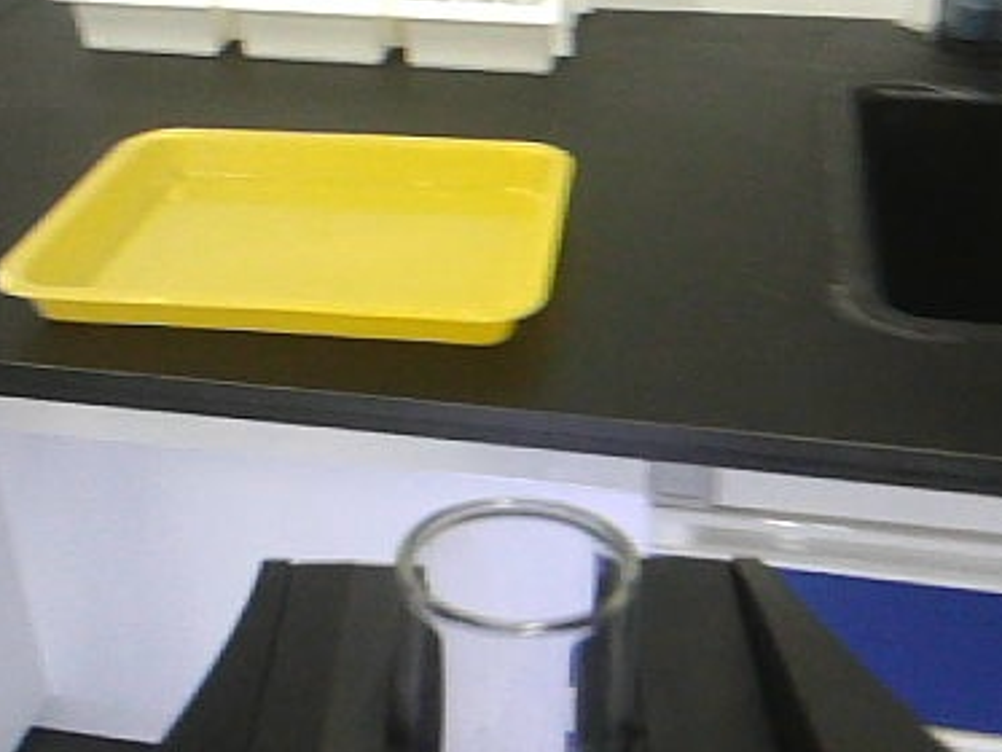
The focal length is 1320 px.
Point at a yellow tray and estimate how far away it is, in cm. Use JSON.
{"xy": [226, 229], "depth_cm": 92.5}
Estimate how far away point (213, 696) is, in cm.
9.7
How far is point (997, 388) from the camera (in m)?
0.741
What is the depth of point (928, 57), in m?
1.222
